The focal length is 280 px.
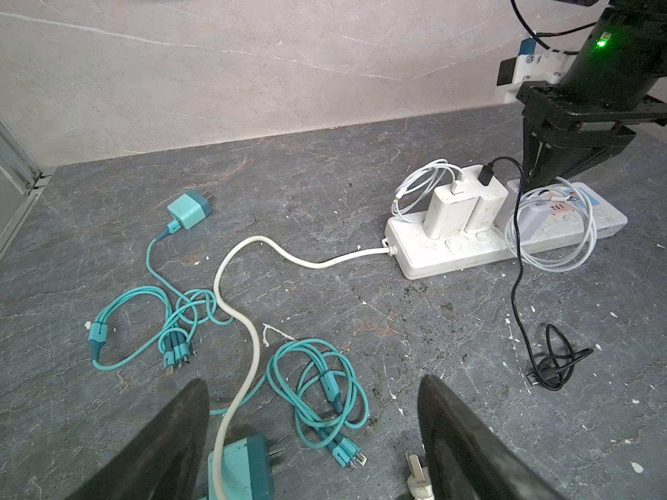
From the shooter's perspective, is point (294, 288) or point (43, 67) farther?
point (43, 67)

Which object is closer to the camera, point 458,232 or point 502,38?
point 458,232

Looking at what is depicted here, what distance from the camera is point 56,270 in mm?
346

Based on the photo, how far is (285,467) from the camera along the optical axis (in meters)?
0.24

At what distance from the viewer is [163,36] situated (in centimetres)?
41.1

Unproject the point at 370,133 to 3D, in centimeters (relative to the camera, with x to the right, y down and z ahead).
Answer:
(7.3, -21.9, 55.8)

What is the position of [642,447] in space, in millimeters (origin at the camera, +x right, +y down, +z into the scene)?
(261, 157, 265)

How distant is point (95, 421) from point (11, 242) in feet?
1.05

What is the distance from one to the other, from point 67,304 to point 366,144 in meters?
0.51

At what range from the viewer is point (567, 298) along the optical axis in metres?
0.35

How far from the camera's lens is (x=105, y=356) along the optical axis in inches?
11.28

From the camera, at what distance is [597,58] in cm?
23.1

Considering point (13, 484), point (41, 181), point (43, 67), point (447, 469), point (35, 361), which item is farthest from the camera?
point (41, 181)

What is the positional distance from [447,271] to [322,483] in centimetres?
25.3

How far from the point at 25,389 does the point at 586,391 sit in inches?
21.58

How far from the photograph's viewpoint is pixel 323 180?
46.7cm

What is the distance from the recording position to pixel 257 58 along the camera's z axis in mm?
470

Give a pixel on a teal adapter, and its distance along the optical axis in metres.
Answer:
(243,470), 0.216 metres
